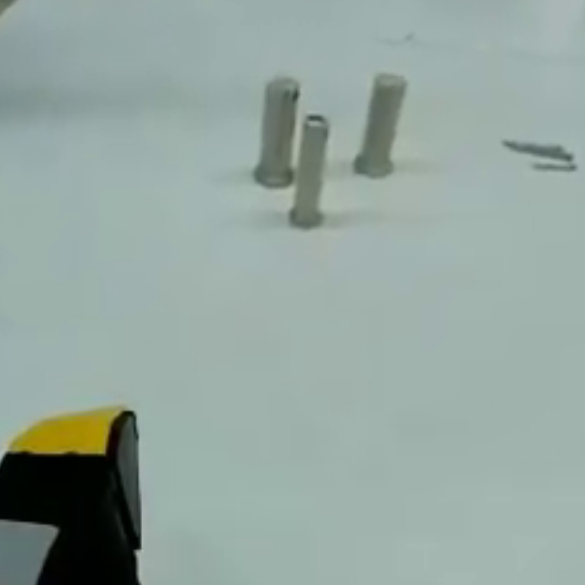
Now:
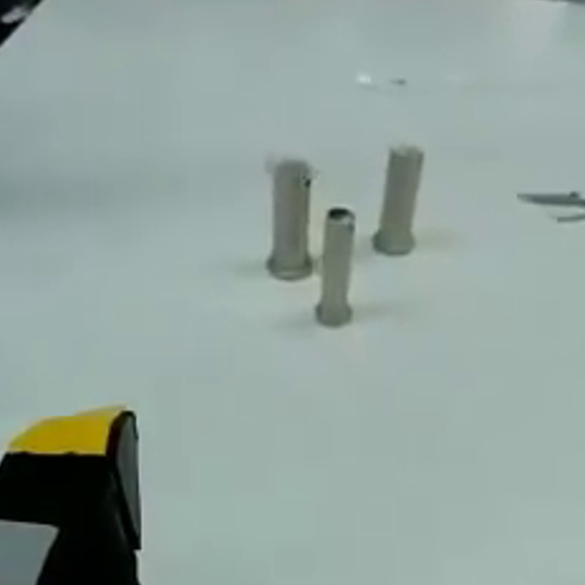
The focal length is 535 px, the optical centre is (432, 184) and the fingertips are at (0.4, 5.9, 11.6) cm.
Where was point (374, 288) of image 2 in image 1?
[347, 199]
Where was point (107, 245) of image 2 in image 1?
[111, 149]
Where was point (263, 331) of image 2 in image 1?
[238, 228]
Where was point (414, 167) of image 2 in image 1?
[397, 96]
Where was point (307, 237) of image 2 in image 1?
[291, 150]
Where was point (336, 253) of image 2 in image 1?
[310, 157]
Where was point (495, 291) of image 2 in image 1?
[462, 217]
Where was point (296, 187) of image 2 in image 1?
[284, 102]
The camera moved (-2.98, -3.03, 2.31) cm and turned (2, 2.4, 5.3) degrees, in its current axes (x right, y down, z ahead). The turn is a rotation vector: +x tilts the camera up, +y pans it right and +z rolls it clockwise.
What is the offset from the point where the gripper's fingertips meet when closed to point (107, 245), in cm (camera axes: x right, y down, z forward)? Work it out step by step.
Match in image 1: (111, 149)
Lens distortion: too large to triangulate
Depth by eye ~ 27.4 cm
Right of the camera ~ -19.4 cm
Down from the camera ~ 3.6 cm
Offset = (right, down, depth) - fingertips = (-19.4, 3.6, 27.4) - (0.4, 5.9, 11.6) = (-19.8, -2.3, 15.8) cm
Is that point where the fingertips would close? no
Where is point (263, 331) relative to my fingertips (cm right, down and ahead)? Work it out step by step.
Match in image 1: (238, 228)
Lens distortion: too large to triangulate
Depth by eye ~ 25.0 cm
Right of the camera ~ -8.4 cm
Down from the camera ~ 7.3 cm
Offset = (right, down, depth) - fingertips = (-8.4, 7.3, 25.0) - (0.4, 5.9, 11.6) = (-8.8, 1.4, 13.4) cm
Is that point where the fingertips would close? no
